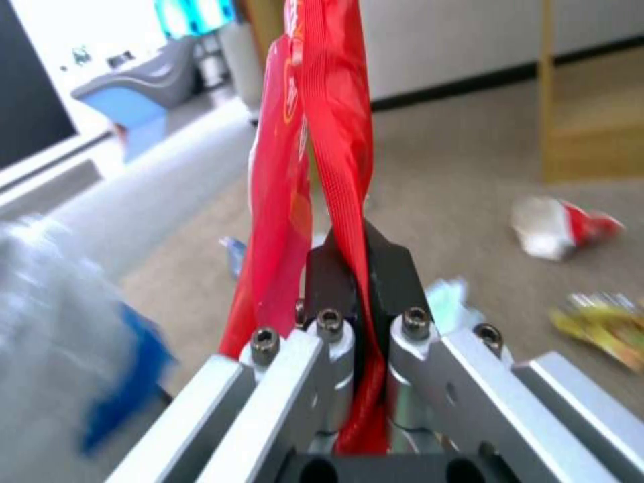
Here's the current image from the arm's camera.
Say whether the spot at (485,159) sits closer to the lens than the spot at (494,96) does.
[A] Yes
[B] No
A
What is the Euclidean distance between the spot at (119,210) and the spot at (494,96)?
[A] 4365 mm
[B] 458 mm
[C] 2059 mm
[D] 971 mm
C
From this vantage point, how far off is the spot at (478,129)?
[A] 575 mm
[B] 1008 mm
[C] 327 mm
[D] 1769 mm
B
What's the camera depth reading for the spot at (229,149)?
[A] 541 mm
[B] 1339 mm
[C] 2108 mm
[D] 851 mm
C
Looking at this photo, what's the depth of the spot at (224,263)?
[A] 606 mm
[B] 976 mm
B
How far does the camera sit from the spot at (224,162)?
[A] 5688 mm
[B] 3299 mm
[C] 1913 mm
C
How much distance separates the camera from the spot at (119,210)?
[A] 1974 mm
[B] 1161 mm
A
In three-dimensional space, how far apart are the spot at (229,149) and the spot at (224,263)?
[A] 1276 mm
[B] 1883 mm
A
